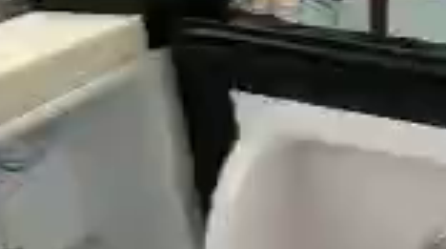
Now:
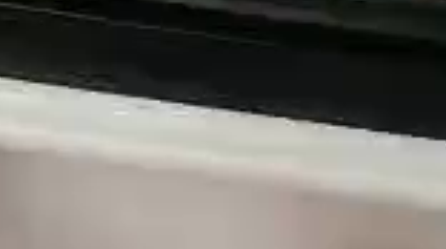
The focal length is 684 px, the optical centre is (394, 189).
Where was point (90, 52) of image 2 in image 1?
[371, 94]
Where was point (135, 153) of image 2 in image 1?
[388, 146]
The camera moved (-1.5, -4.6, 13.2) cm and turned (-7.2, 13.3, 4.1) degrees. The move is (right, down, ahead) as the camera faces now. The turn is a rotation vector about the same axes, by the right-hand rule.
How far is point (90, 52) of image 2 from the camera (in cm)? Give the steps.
Same point in image 1: (371, 94)
Lens distortion: small
Corrected for the turn = (371, 94) rotated by (7.2, -13.3, -4.1) degrees = (194, 7)
Disparity in x = 194 - 90 = 104 px
Pixels from centre = 194 - 394 = -200 px
Depth = (focal length × move right - pixels from centre × move ahead) / disparity = (684 × (-1.5) - (-200) × 13.2) / 104 = (-1026 - (-2640)) / 104 = 1614 / 104 = 15.5 cm
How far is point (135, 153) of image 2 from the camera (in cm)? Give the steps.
Same point in image 1: (388, 146)
Lens distortion: small
Corrected for the turn = (388, 146) rotated by (7.2, -13.3, -4.1) degrees = (218, 62)
Disparity in y = 62 - 153 = -91 px
Pixels from centre = 62 - 189 = -127 px
Depth = (focal length × move down - pixels from centre × move ahead) / disparity = (684 × (-4.6) - (-127) × 13.2) / (-91) = (-3146.4 - (-1676.4)) / (-91) = -1470 / (-91) = 16.2 cm
